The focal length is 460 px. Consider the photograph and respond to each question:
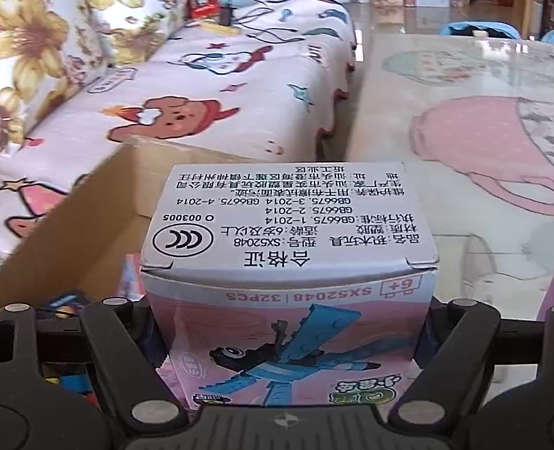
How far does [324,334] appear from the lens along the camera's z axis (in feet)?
0.349

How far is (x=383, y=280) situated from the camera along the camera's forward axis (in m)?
0.096

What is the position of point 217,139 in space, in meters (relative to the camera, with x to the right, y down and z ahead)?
(-0.099, -0.141, 0.743)

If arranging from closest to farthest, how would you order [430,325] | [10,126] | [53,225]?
[430,325], [53,225], [10,126]

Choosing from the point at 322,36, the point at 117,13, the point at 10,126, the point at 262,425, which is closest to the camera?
the point at 262,425

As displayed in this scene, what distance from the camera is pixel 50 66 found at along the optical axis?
799 mm

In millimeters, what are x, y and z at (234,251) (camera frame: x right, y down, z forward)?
(-9, 6, 97)

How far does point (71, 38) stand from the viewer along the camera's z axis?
87.1 cm

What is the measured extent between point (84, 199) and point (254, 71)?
32.24 inches

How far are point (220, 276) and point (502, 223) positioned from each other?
0.326 meters

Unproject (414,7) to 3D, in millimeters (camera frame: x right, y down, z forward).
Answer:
(1173, -1829, 3419)

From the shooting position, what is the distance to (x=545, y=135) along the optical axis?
471 mm

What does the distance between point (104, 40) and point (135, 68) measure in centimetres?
13.2

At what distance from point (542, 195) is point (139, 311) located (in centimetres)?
39.1

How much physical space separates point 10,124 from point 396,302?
2.707ft

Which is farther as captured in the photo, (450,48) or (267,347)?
(450,48)

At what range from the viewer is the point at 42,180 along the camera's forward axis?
0.654 metres

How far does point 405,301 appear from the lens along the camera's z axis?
0.331 ft

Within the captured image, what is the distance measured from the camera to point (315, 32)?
130.6cm

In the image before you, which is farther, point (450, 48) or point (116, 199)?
point (450, 48)

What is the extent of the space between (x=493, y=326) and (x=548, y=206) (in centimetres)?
33.9

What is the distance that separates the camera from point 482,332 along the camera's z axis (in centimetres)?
8.6

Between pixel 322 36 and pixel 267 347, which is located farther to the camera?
pixel 322 36
